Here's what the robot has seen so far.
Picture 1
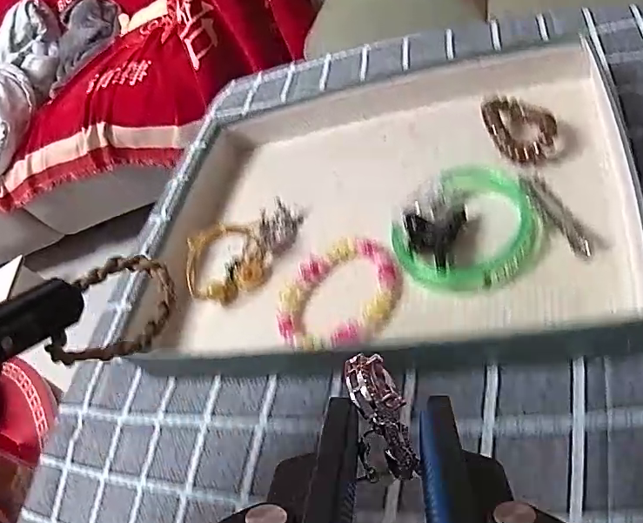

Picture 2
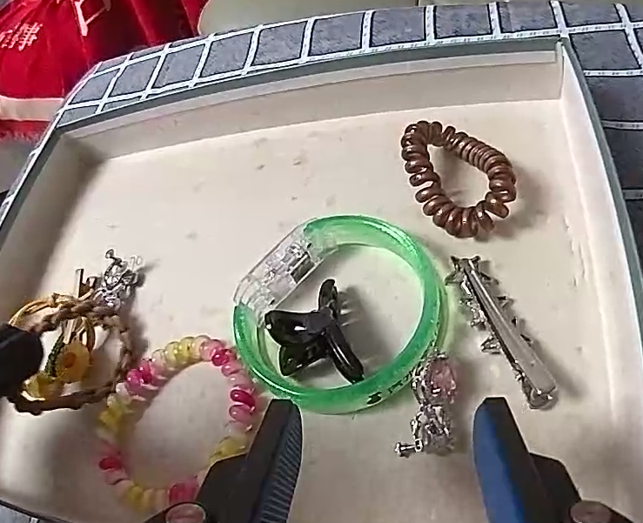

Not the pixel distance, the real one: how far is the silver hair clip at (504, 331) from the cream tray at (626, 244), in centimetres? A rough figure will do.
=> Estimated: 5cm.
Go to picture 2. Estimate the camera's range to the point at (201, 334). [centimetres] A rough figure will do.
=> It's about 22cm away.
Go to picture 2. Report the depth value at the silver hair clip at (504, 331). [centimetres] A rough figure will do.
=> 17cm from the camera.
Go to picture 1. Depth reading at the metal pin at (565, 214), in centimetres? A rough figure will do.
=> Roughly 25cm.
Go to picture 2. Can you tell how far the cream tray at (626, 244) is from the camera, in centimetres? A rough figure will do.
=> It's 15cm away.
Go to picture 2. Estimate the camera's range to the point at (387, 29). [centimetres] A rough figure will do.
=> Maybe 31cm.
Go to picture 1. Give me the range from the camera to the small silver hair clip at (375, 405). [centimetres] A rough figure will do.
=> Close to 13cm.
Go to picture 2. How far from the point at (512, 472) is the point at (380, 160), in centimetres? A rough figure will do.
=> approx 18cm
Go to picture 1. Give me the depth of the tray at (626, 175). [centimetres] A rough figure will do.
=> It's roughly 23cm from the lens.
